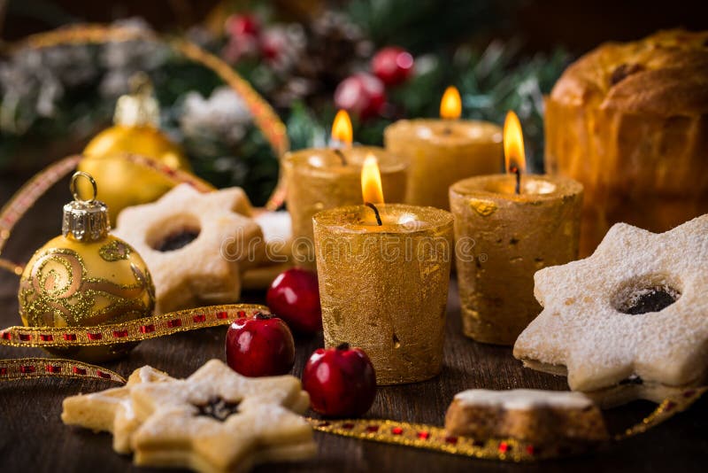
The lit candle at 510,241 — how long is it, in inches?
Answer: 2.8
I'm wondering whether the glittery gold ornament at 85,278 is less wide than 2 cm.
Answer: No.
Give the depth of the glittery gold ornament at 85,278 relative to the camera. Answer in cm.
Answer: 39.1
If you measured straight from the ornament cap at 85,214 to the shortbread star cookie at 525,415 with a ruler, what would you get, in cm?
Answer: 14.8
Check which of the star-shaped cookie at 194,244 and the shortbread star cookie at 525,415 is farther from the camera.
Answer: star-shaped cookie
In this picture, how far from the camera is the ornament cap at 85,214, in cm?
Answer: 39.6
